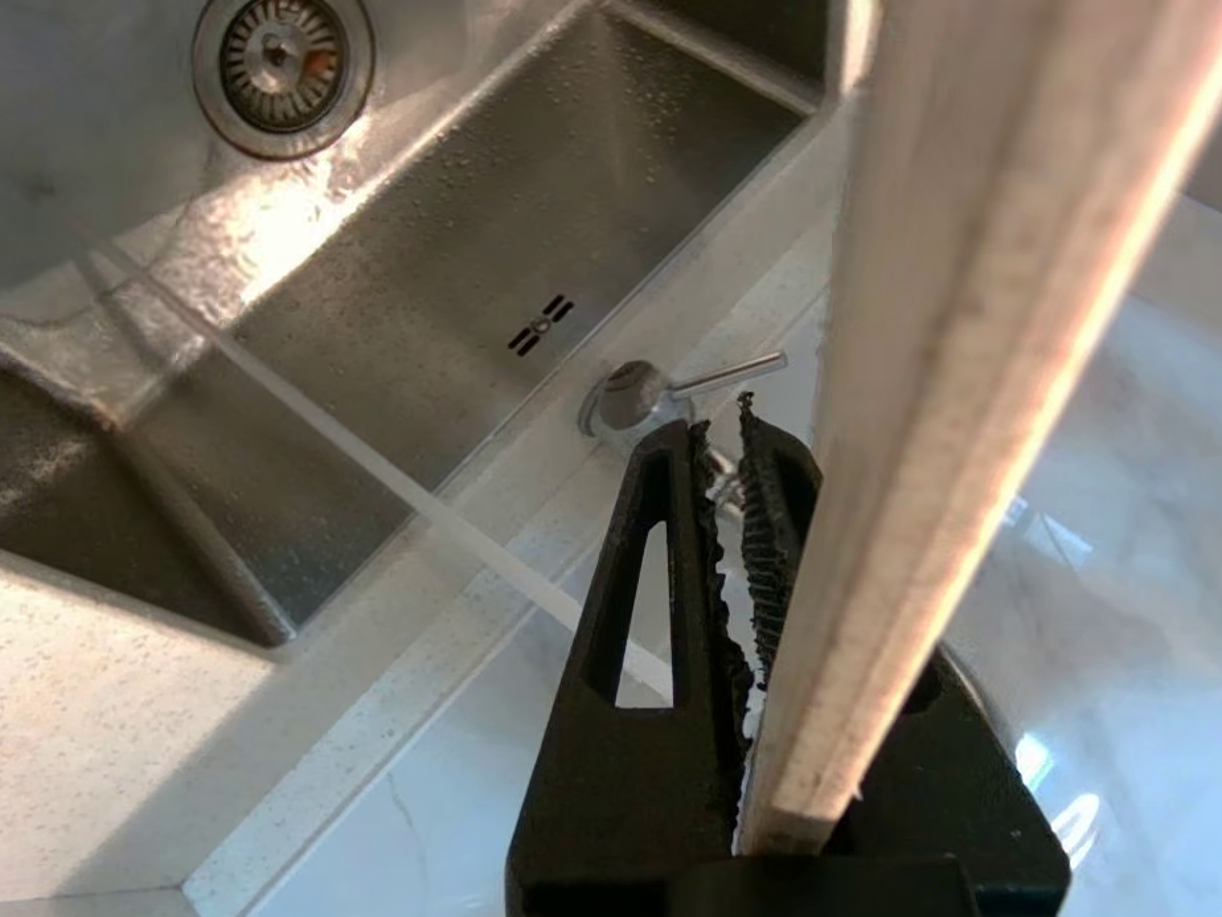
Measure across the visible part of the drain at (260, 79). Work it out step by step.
True span ≈ 10.8 cm
Edges: (195, 79), (369, 79)
Span in the image = 369 - 195 = 174 px
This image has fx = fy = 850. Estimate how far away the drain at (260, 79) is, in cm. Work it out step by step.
Depth = focal length · true span / span in the image = 850 · 10.8 / 174 = 52.8 cm
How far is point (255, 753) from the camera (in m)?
0.510
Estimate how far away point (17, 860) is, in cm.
40.3
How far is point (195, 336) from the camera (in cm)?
56.2
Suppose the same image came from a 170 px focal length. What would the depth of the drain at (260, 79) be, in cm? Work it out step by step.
Depth = focal length · true span / span in the image = 170 · 10.8 / 174 = 10.6 cm
